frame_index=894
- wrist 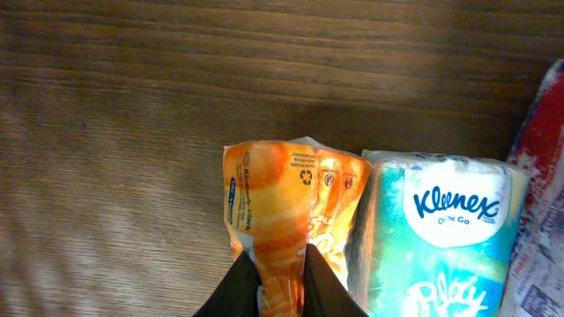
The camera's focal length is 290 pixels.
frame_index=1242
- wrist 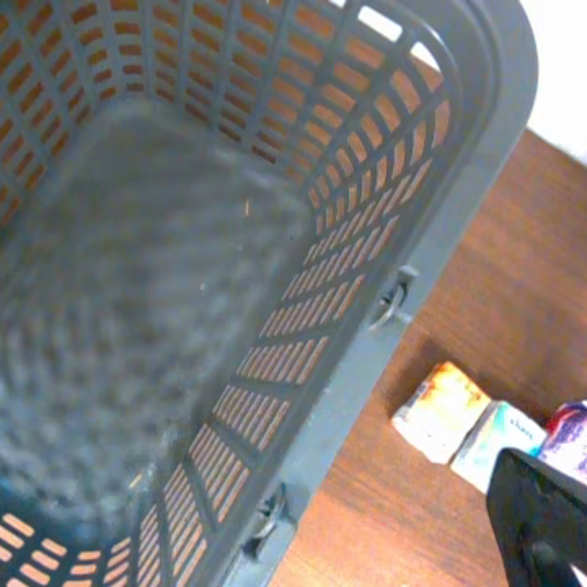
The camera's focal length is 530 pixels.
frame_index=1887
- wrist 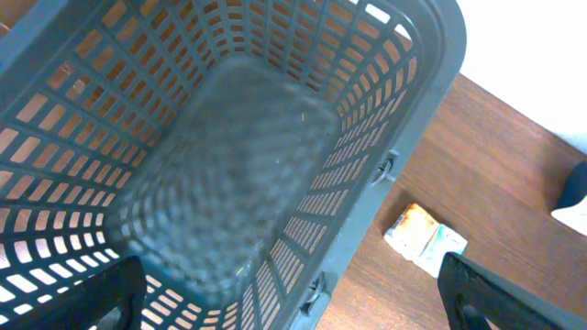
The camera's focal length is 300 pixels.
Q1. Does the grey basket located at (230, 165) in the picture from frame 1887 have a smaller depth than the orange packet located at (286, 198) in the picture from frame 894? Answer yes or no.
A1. no

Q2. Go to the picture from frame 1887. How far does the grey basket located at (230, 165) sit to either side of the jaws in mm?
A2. 101mm to the left

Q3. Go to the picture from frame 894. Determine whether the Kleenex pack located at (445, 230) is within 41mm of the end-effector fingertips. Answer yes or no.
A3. no

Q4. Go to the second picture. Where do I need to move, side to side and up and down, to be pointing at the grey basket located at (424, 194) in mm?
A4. 91mm to the right and 6mm up

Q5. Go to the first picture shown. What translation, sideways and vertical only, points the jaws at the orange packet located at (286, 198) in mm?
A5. 2mm to the right and 28mm up

